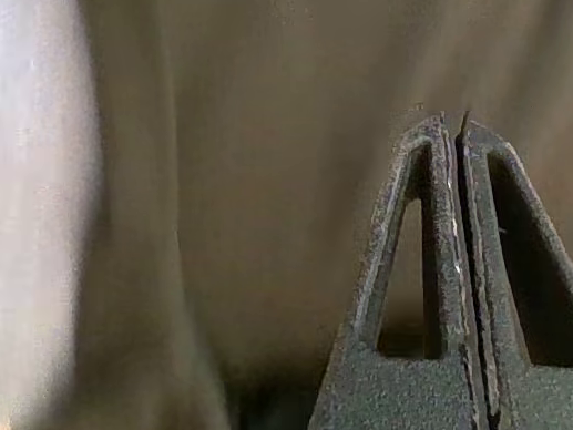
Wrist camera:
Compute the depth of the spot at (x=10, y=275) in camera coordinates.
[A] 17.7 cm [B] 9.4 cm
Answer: A
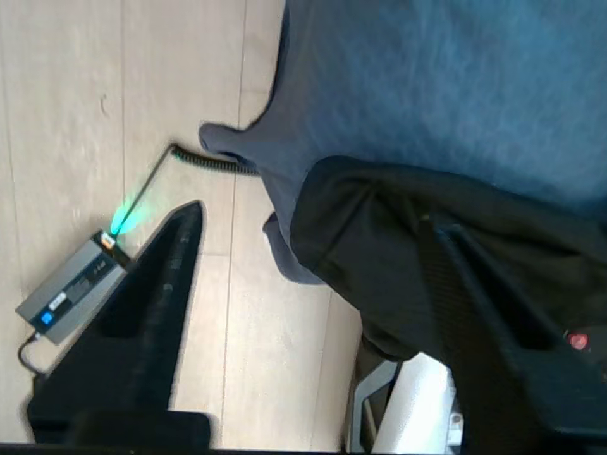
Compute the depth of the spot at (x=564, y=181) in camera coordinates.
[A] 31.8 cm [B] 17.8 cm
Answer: B
